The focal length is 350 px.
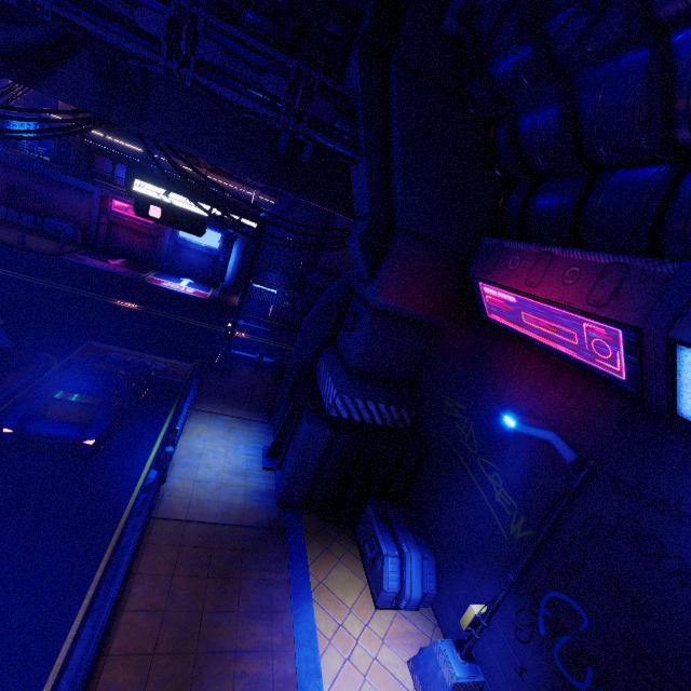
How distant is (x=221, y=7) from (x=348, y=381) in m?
10.3

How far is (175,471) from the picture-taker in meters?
9.81

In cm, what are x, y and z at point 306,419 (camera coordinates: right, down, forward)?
(-108, 203, 948)

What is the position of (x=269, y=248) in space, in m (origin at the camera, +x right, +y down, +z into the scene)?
(-6.57, -8.34, 29.81)

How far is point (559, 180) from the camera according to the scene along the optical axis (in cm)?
721

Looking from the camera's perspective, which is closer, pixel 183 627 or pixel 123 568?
pixel 123 568

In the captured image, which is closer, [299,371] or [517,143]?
[517,143]

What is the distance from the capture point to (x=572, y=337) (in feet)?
21.2

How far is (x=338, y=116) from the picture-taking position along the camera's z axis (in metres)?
8.17

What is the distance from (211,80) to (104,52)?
13.9ft

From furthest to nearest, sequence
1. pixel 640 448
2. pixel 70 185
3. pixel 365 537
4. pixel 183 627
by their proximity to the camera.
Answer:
pixel 70 185, pixel 365 537, pixel 183 627, pixel 640 448

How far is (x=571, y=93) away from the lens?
5715mm

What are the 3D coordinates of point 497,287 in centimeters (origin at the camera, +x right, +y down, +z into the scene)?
(357, -136, 813)

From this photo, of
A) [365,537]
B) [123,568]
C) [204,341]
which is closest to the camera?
[123,568]

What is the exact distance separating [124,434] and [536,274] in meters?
12.0

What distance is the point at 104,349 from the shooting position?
1480 cm

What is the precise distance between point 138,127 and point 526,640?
1587cm

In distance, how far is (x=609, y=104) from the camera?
5.34 metres

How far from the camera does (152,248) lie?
3009cm

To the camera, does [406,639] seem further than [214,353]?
No

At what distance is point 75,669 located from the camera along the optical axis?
214 inches

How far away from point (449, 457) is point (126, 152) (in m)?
37.1

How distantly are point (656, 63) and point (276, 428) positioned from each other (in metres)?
12.6
